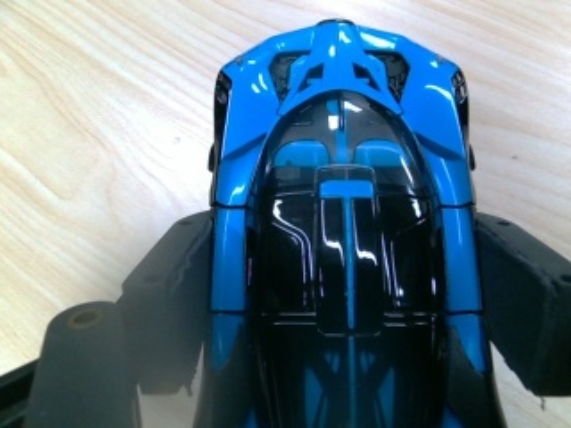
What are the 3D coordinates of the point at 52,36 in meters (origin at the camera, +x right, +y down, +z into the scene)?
(-0.121, -0.093, 0.207)

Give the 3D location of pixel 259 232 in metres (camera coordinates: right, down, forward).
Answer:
(-0.005, 0.004, 0.081)

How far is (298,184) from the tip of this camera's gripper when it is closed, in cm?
3.4

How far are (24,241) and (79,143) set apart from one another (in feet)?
0.156

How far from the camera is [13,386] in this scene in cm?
5.8

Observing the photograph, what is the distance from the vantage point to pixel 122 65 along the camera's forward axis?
193 millimetres

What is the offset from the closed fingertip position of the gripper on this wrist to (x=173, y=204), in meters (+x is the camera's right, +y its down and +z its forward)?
(-0.059, -0.010, 0.048)

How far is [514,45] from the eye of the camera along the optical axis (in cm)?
16.5

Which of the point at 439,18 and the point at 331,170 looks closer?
the point at 331,170

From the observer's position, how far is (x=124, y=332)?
0.058 m

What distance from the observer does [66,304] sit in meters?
0.150

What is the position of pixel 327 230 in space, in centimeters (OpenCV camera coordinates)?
(0.8, 0.3, 7.7)

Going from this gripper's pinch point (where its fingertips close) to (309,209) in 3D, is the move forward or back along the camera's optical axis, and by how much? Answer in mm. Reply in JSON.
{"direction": "back", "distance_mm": 32}

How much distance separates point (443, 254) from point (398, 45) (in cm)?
5.2

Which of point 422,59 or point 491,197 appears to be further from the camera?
point 491,197

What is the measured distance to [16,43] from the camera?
0.684ft

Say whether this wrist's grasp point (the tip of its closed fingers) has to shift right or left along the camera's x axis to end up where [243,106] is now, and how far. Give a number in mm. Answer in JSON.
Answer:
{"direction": "left", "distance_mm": 24}

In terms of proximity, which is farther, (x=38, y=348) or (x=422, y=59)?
(x=38, y=348)

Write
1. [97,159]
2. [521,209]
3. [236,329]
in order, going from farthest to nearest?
[97,159] > [521,209] > [236,329]

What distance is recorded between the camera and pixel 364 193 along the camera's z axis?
0.258 feet

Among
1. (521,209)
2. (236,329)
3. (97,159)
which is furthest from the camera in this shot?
(97,159)

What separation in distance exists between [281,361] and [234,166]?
41mm

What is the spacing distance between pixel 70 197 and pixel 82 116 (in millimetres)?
41

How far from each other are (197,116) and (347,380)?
136 millimetres

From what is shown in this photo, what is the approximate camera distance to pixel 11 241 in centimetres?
16.4

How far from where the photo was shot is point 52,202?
0.551 ft
